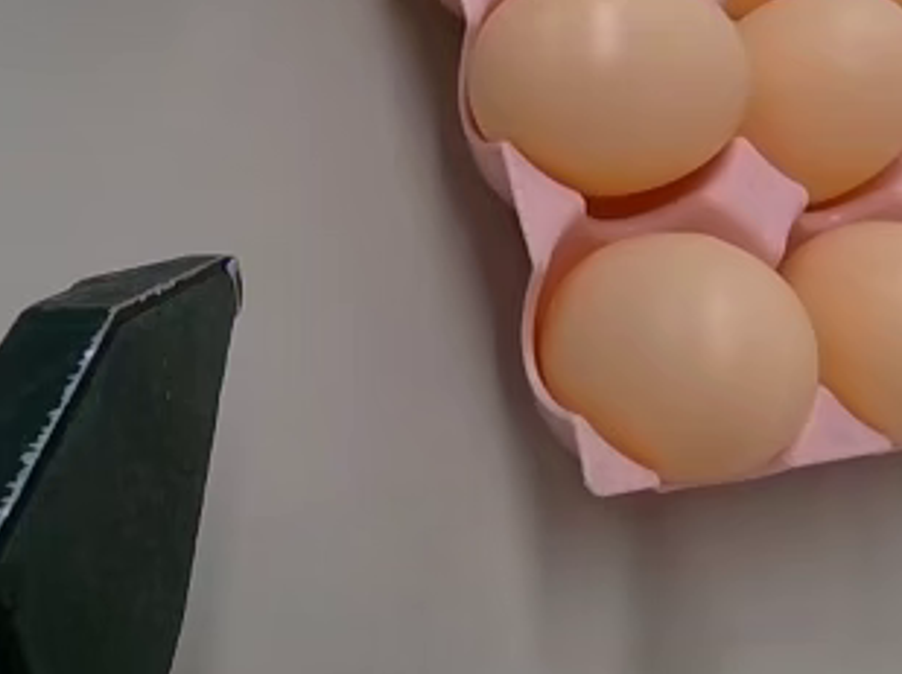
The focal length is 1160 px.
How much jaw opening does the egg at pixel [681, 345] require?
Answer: roughly 4.2 cm
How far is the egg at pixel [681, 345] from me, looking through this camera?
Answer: roughly 16.9 cm
